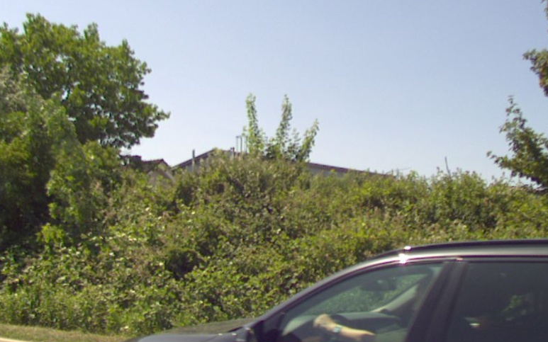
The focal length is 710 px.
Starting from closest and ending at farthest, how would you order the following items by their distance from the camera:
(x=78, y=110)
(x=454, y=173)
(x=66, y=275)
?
(x=454, y=173) < (x=66, y=275) < (x=78, y=110)

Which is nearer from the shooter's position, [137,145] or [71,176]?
[71,176]

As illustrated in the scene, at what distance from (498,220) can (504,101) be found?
3614 millimetres

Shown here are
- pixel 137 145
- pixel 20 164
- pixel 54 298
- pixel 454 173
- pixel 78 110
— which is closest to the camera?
pixel 54 298

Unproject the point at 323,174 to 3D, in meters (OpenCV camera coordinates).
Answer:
(1.19, 0.10, 17.26)

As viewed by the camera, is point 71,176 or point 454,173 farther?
point 71,176

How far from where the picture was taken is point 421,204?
14216mm

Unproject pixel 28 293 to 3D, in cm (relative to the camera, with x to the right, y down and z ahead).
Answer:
(-527, 257, 1483)

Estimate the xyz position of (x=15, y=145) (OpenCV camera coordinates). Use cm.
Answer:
(-676, -63, 1836)

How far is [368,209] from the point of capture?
47.5 feet

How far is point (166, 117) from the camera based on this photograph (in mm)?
38066

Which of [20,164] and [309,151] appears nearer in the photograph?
[20,164]

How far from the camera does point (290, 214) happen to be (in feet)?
48.5

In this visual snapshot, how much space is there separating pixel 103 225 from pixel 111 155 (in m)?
4.04

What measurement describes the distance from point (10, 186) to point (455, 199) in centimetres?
1112

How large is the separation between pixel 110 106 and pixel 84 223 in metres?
21.5

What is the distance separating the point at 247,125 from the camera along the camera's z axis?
75.7ft

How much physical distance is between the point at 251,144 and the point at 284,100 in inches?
71.0

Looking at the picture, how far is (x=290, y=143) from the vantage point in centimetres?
2218

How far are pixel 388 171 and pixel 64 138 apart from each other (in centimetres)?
783

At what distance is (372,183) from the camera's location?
1672 centimetres

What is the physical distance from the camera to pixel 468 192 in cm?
1410

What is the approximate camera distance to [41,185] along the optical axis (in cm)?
1850
